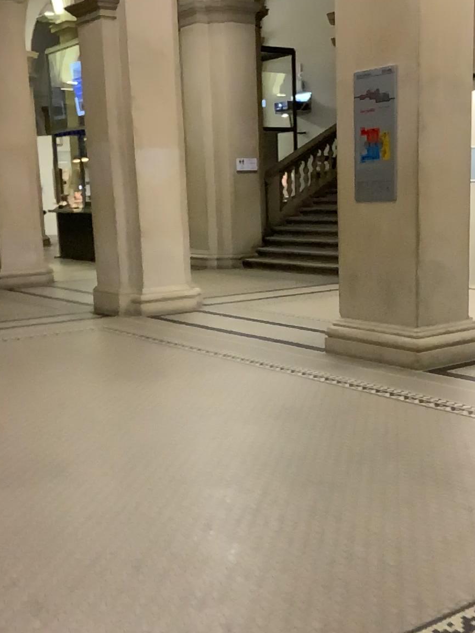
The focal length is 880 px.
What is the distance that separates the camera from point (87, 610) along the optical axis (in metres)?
2.69

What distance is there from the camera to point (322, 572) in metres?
2.88

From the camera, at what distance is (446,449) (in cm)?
415

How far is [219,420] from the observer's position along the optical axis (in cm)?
484

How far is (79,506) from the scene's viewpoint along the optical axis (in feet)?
11.8

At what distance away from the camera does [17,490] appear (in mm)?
3835

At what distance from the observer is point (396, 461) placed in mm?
4005

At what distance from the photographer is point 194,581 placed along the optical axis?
2.86 metres
